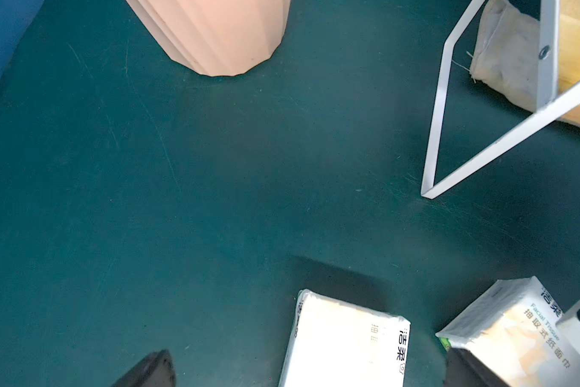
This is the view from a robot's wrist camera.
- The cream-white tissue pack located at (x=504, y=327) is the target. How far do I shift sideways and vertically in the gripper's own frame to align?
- You'd move 0.155 meters to the right and 0.109 meters down.
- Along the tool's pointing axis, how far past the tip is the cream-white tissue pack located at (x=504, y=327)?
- Close to 0.092 meters.
